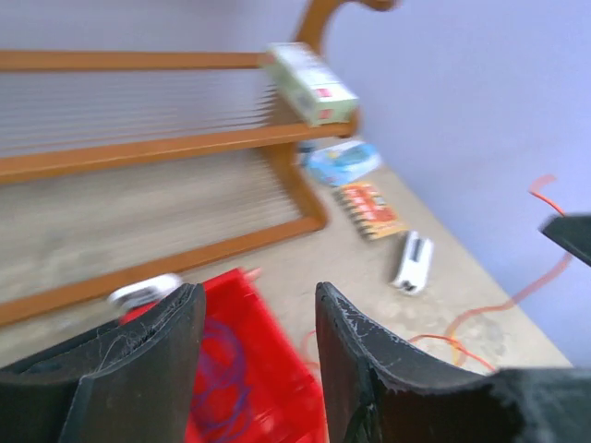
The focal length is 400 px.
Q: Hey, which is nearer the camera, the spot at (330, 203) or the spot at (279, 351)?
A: The spot at (279, 351)
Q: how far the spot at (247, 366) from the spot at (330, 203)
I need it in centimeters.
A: Roughly 29.5 centimeters
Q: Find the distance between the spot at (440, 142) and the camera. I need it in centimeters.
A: Roughly 69.7 centimeters
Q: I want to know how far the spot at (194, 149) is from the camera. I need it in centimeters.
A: Roughly 35.4 centimeters
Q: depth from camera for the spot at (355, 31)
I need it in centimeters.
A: Roughly 72.7 centimeters
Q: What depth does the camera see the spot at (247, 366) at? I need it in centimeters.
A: Roughly 39.9 centimeters
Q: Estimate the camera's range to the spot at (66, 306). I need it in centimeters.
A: Roughly 36.1 centimeters
